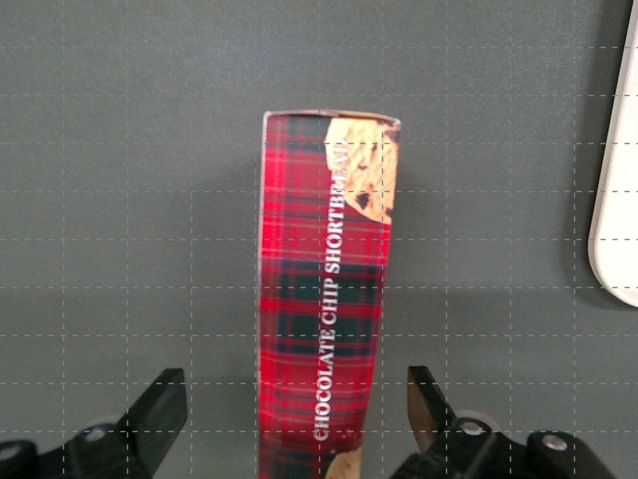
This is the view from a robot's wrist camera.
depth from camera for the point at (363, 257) 11.4 cm
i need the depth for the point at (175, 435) 13.9 cm
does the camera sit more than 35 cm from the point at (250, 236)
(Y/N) N
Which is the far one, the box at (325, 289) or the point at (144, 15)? The point at (144, 15)
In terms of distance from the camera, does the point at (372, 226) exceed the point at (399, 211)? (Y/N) N
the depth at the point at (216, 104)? 16.9 cm
